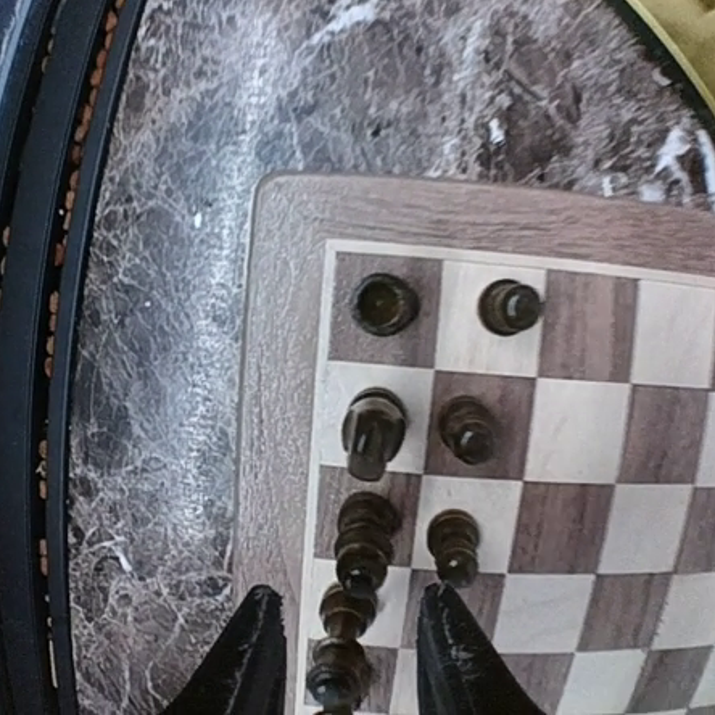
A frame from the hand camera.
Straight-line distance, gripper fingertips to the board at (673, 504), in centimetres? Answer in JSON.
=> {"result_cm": 11.4}
